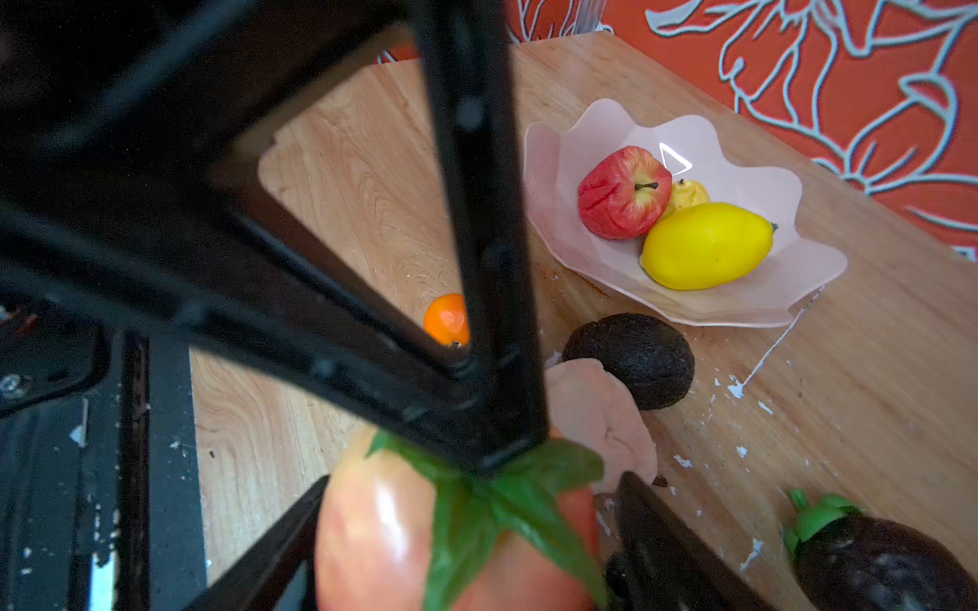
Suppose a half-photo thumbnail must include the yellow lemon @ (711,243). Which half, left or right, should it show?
right
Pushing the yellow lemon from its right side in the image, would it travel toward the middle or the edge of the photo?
the middle
